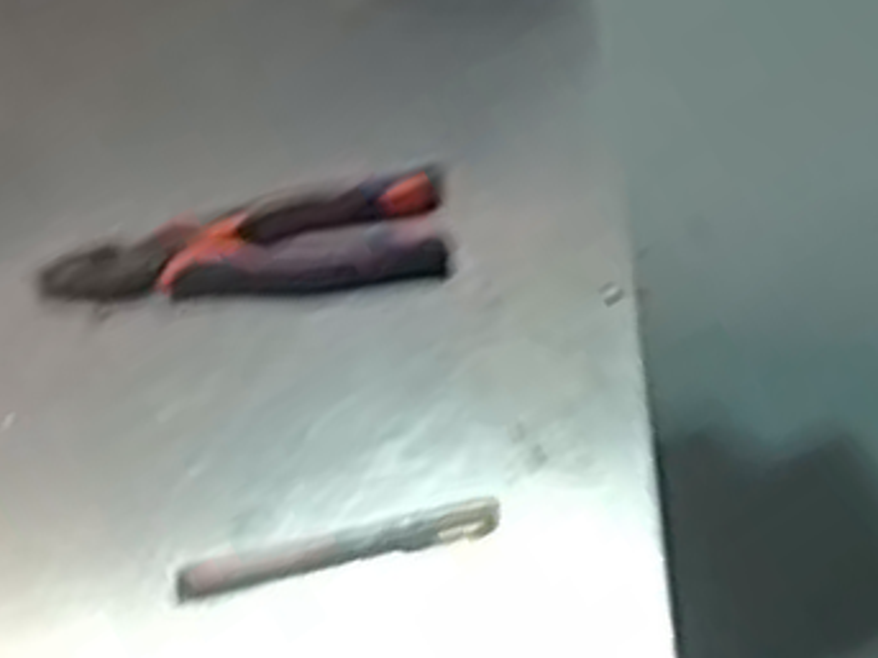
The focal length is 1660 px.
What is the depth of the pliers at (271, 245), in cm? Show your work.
Opposite edges: (38, 292), (444, 235)
True span parallel to the image plane ≈ 19.9 cm
Apparent span = √((444 − 38)² + (292 − 235)²) = 410 px
Distance from the camera = focal length × true span / apparent span = 1660 × 19.9 / 410 = 80.6 cm
